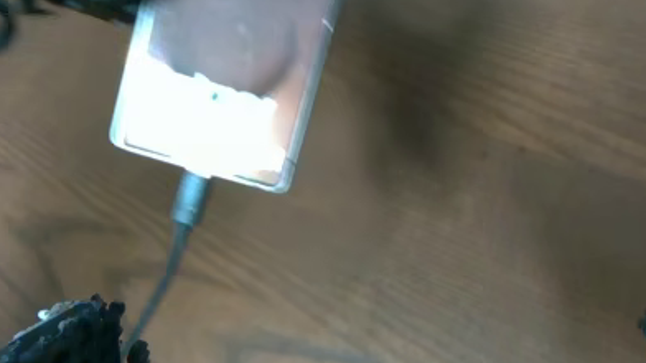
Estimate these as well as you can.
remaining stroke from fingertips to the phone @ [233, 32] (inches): 5.9
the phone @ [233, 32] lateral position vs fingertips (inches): left: 2.3
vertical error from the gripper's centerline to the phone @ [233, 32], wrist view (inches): up: 0.9
